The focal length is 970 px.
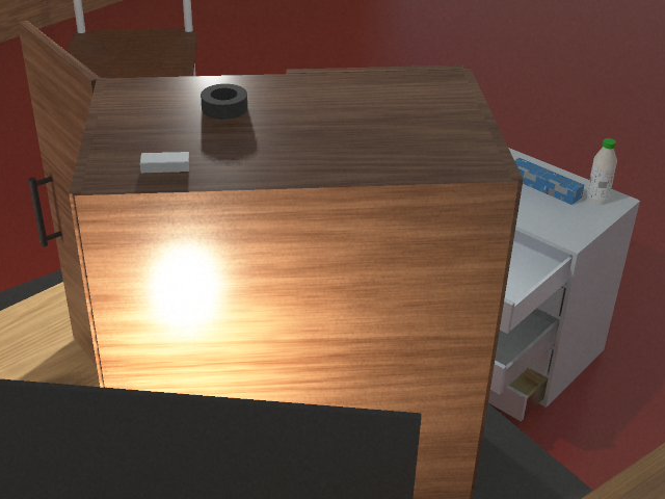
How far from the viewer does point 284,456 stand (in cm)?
99.9

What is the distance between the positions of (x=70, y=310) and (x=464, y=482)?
2.443 ft

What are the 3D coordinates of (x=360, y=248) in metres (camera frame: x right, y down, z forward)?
(0.030, -0.001, 1.070)

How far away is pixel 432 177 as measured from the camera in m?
1.041

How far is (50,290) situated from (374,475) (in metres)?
1.004

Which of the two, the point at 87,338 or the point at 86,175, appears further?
the point at 87,338

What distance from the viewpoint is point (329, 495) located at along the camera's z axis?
102.7cm

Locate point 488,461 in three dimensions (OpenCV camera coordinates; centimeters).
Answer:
(24.0, 32.4, 149.7)

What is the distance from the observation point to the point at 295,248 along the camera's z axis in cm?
106.2

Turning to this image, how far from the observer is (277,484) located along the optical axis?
1025 millimetres

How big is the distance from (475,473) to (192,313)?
1.528ft

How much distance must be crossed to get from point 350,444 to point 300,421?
5.7cm

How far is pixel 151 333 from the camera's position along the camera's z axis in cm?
111.3

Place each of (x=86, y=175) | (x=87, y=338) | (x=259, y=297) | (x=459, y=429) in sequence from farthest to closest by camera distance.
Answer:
(x=87, y=338) > (x=459, y=429) > (x=259, y=297) > (x=86, y=175)

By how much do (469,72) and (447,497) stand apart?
569 mm

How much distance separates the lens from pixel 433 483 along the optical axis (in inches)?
51.49

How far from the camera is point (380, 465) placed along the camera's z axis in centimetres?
99.3

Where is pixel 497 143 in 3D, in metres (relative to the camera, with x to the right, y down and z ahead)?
(0.186, -0.119, 1.101)

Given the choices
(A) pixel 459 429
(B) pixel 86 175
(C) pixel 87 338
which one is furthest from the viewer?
(C) pixel 87 338

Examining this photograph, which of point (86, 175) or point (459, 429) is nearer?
point (86, 175)

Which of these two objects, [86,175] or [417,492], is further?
[417,492]

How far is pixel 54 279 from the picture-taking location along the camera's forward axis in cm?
184.5

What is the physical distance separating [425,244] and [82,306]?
28.77 inches
